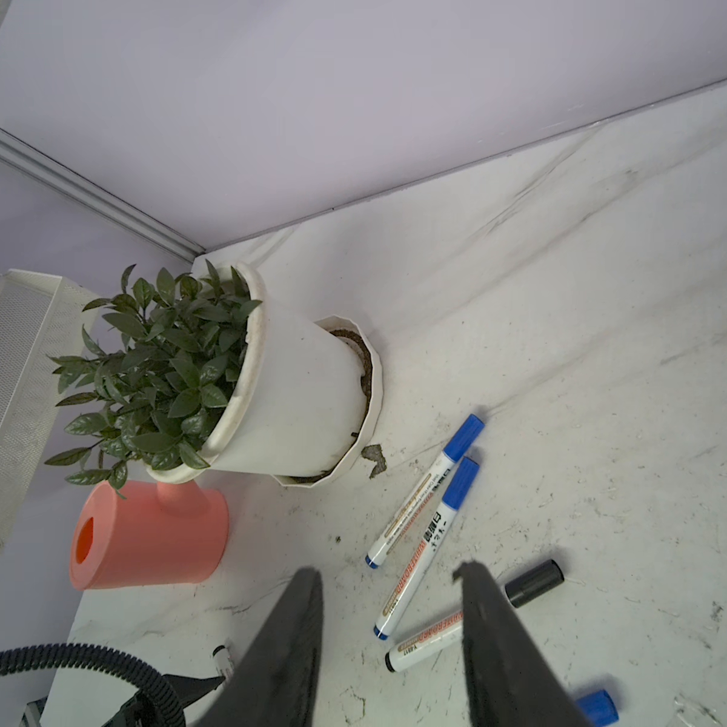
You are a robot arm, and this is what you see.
Would moving the gripper right in the camera's view bring it closer to the blue cap at <459, 445>? Answer in JSON.
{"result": "yes"}
Gripper's trailing side when heading for the black cap at <540, 579>, camera view: right or left? Answer in JSON.
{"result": "left"}
Loading items starting from the right side of the image, is the black cap at <540, 579> loaded after or before the potted plant? Answer in JSON.
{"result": "before"}
If a robot sorting these two by position mixed up its rule and ordered them left-to-right instead of right-to-left, which comes first, the potted plant or the blue cap at <459, 445>? Answer in JSON.
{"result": "the potted plant"}
